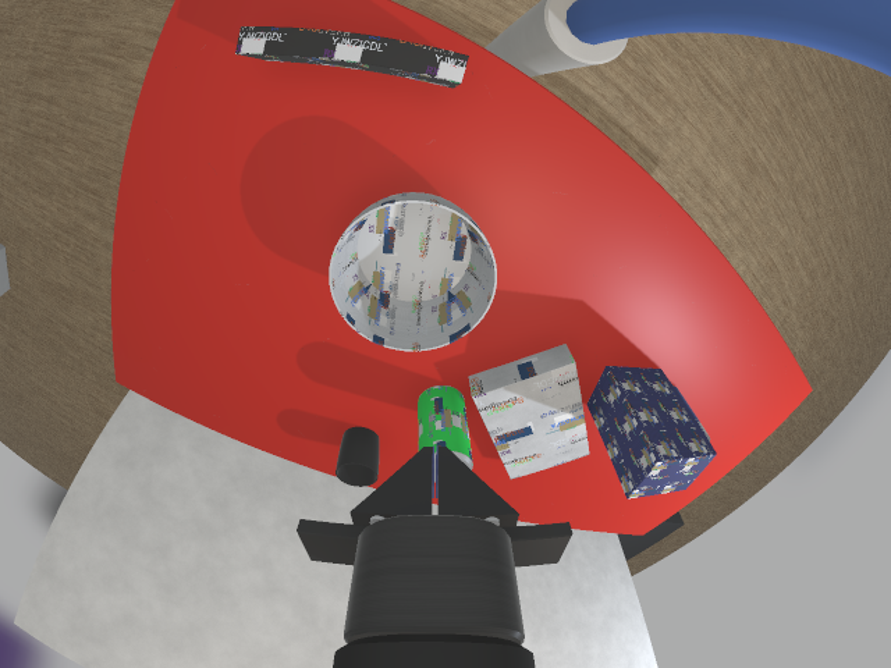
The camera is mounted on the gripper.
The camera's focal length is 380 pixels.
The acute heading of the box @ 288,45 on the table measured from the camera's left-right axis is 15°.
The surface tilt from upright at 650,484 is 89°.
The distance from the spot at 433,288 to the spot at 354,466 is 13 in.
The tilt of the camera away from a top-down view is 35°.
